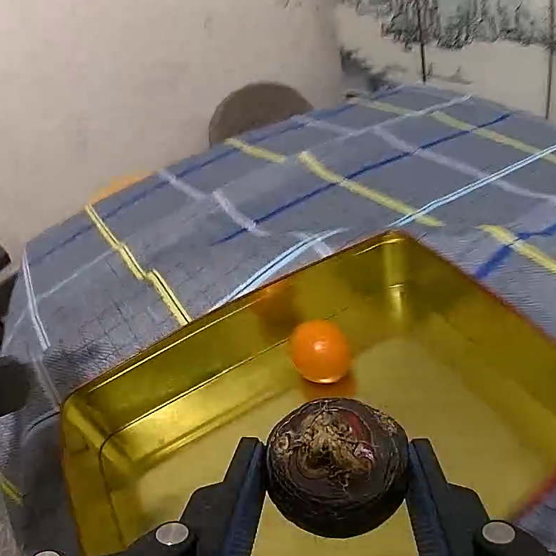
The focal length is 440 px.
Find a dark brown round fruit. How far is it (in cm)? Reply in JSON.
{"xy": [335, 473], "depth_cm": 10.1}
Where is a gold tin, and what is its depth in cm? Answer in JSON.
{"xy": [139, 425], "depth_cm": 24.7}
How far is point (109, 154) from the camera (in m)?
1.407
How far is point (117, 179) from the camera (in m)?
1.483
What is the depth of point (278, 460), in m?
0.107
